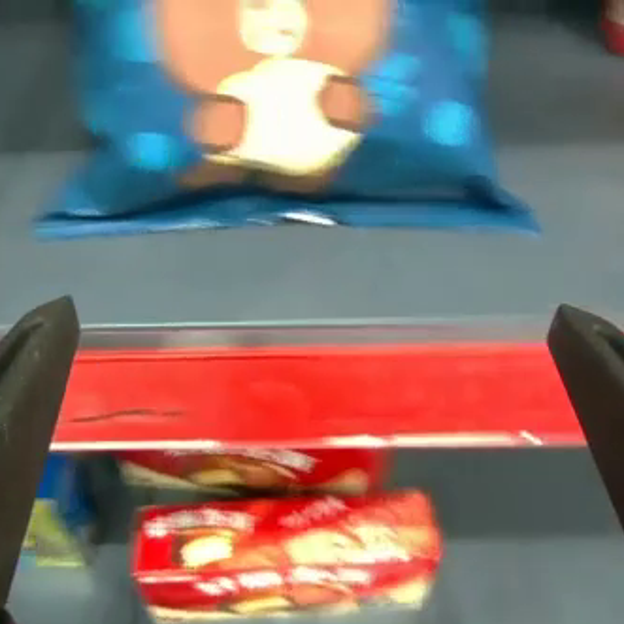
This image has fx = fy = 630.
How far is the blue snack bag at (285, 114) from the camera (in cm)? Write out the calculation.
Real size ≈ 15.7 cm
Edge pixels: (83, 118), (479, 112)
Size in pixels = √((479 - 83)² + (118 - 112)²) = 396 px
Depth = focal length × real size / size in pixels = 630 × 15.7 / 396 = 25.0 cm
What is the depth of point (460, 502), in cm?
60.8
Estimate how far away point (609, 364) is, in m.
0.103
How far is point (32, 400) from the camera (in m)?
0.098
